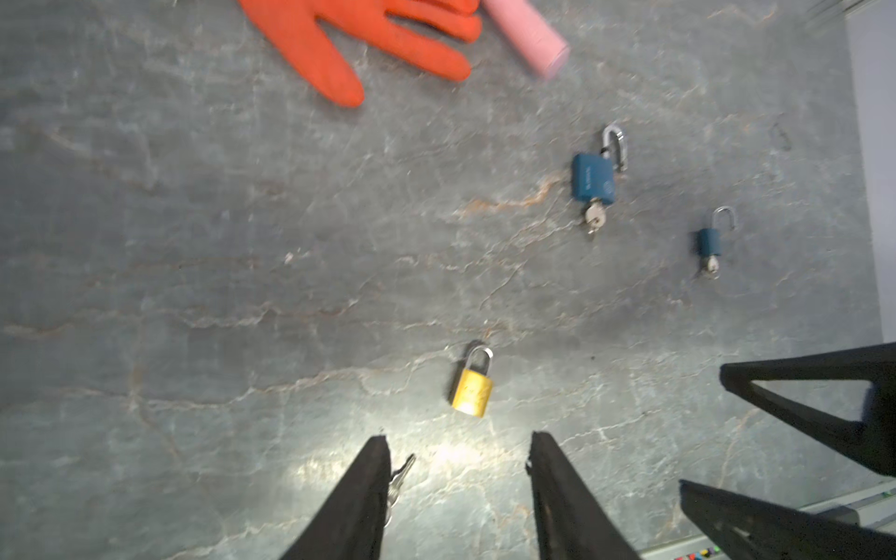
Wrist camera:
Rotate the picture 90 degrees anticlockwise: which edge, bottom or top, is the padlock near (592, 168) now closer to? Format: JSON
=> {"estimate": "top"}
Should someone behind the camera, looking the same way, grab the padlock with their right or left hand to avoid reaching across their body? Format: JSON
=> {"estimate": "right"}
